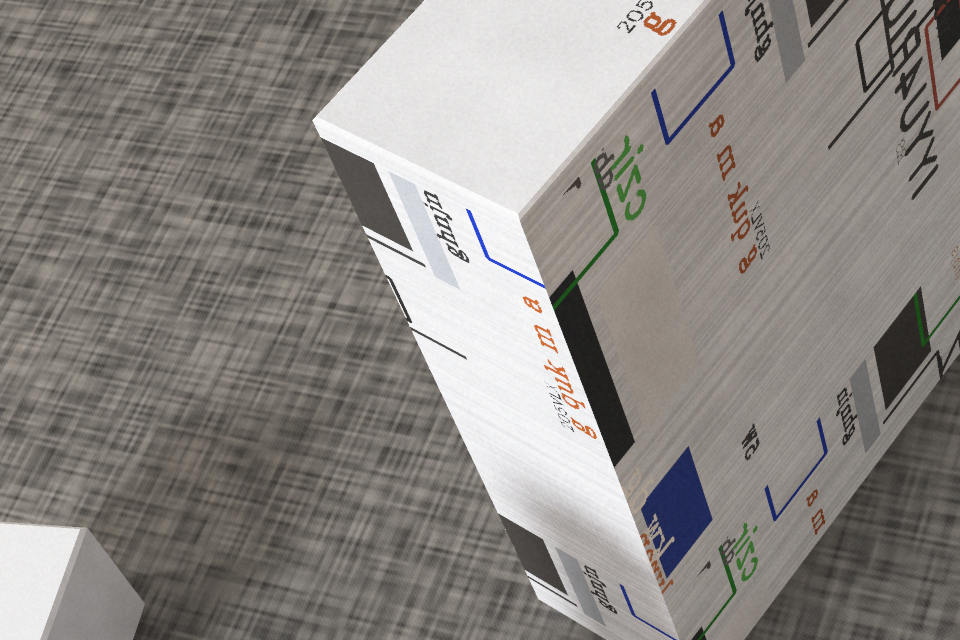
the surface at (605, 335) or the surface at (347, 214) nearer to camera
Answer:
The surface at (605, 335).
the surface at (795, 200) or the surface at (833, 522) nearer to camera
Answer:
The surface at (795, 200).
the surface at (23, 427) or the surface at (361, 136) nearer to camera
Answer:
The surface at (361, 136).
